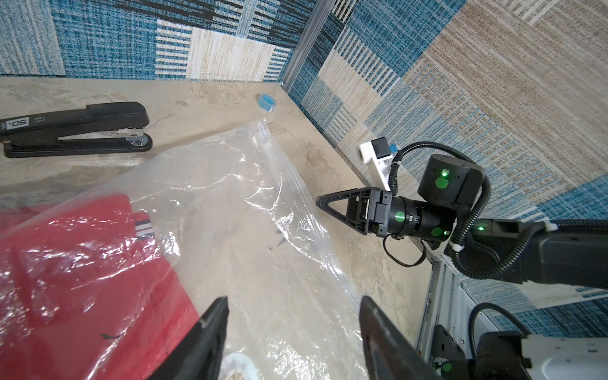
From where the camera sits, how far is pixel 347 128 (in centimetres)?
69.1

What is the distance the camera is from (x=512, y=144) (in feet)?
1.486

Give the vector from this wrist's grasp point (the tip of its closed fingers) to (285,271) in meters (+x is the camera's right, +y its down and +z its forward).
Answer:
(-0.015, 0.084, 0.259)

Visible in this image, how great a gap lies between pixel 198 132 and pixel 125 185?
0.169 m

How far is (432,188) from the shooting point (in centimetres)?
32.2

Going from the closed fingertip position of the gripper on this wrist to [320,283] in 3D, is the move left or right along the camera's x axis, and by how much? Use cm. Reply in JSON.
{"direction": "right", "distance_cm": 4.6}

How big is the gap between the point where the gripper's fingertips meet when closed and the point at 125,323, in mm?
192

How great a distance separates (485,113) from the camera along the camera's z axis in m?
0.468

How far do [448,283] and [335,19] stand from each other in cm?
76.0

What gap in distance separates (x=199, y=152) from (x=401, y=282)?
501 millimetres

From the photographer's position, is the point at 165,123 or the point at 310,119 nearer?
the point at 165,123

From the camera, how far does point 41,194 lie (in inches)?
9.96

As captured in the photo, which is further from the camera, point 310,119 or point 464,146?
point 310,119

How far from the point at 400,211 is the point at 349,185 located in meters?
0.272

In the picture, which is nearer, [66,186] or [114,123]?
[66,186]

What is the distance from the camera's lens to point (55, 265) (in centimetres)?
18.2

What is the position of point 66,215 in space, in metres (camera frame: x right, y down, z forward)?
(-0.210, 0.027, 0.196)

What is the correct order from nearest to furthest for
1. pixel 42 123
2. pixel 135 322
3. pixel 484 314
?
pixel 135 322
pixel 42 123
pixel 484 314

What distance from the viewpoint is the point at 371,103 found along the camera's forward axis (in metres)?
0.622

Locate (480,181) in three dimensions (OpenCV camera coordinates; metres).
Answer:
(0.250, -0.004, 0.284)

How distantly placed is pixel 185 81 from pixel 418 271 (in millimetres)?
708

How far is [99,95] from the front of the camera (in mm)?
366

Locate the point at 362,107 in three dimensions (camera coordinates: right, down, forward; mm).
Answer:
(206, -219, 641)

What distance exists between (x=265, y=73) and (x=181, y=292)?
0.639 m

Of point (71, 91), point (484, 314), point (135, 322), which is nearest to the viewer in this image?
point (135, 322)

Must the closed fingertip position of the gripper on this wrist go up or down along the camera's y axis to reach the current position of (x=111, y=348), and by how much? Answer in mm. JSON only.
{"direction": "down", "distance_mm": 80}

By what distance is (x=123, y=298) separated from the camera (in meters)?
0.199
